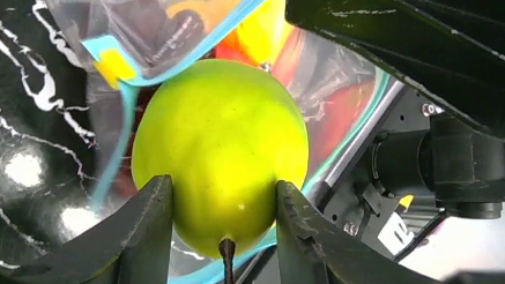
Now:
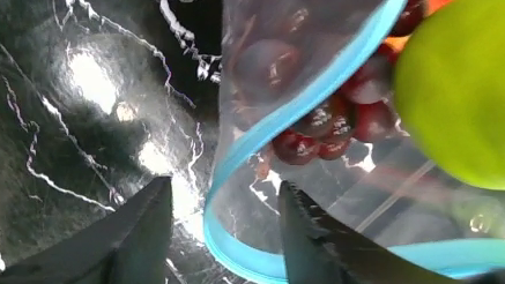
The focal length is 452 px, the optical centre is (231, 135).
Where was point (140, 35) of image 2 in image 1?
[53, 141]
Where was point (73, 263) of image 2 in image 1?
on the gripper
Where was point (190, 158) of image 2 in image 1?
hidden
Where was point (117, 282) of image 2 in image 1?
on the gripper
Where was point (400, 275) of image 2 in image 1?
on the gripper
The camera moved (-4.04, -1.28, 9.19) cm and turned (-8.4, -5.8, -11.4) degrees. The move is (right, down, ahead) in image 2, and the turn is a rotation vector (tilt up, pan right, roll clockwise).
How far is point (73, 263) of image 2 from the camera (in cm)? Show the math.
In image 1: it moves with the camera, so can't triangulate
Depth by eye ≈ 8.0 cm
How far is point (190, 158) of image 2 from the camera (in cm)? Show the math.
In image 1: hidden, so can't triangulate
Depth by eye ≈ 24.8 cm
